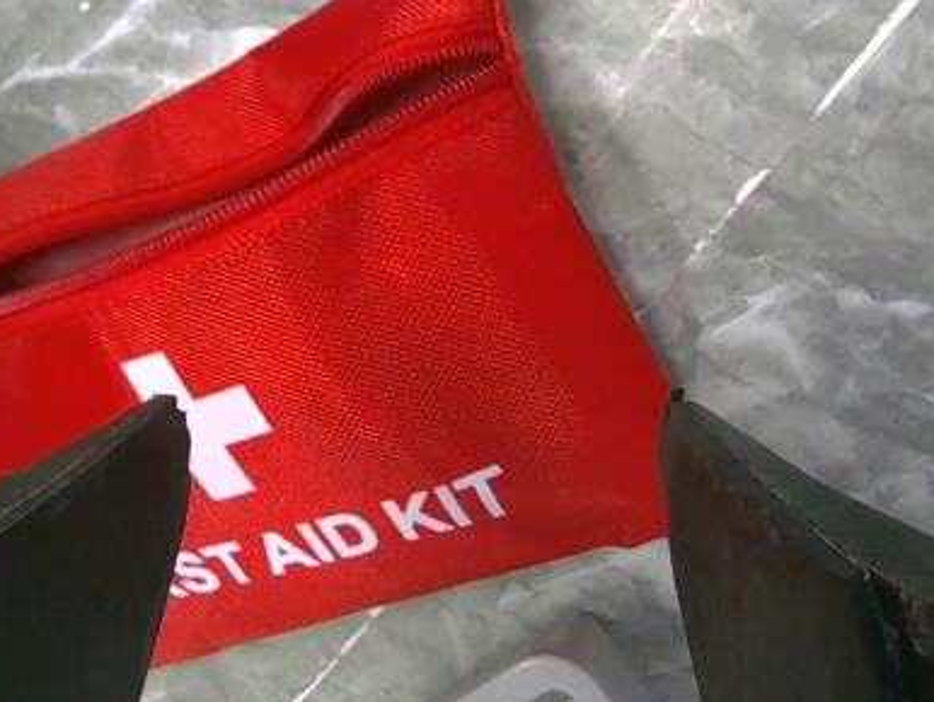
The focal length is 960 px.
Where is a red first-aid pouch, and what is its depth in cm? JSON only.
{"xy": [327, 248], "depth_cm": 18.4}
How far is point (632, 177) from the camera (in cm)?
21.0
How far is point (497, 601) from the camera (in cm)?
23.7
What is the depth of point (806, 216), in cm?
20.1
